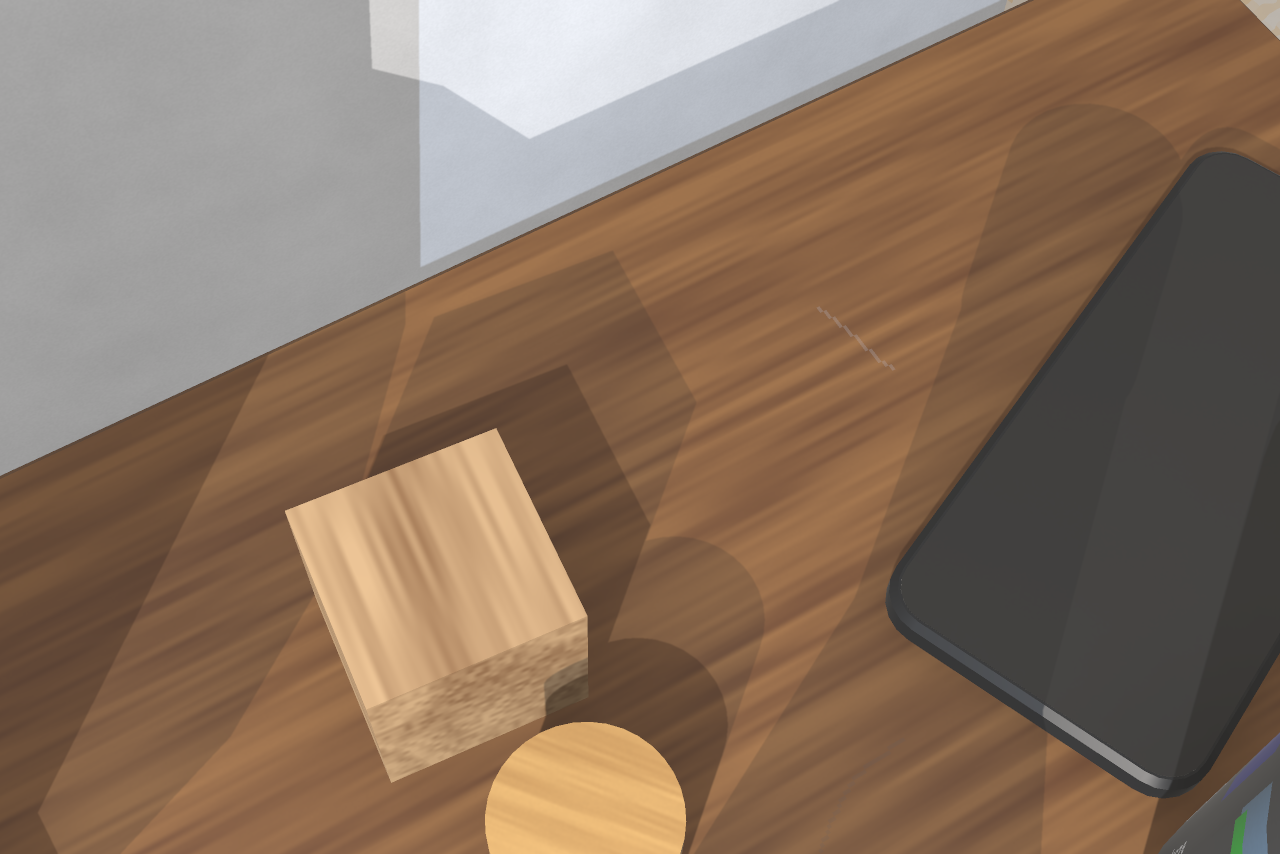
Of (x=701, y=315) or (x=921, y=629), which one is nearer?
(x=921, y=629)

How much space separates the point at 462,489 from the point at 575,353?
6.9 centimetres

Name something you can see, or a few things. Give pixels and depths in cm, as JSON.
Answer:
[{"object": "cube", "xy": [444, 602], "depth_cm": 29.7}]

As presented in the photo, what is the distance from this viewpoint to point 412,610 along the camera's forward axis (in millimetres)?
297

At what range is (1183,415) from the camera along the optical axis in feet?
1.166

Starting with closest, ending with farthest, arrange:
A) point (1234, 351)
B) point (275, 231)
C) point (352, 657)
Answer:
point (352, 657) < point (1234, 351) < point (275, 231)

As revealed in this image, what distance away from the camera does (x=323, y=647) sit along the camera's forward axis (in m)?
0.336

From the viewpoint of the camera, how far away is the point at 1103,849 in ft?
1.050

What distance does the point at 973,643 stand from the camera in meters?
0.330

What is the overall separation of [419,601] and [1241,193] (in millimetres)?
207

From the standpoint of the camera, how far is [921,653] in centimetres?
33.8

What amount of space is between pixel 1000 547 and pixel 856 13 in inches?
8.18

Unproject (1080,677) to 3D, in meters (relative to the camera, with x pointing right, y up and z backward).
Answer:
(0.083, -0.047, -0.327)

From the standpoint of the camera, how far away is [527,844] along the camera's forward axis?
28.6cm

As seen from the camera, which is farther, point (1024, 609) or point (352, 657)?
point (1024, 609)

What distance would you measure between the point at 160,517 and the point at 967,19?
0.301m

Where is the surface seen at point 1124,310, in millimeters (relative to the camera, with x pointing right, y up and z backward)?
(103, 25, -368)

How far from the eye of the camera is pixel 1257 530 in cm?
34.3
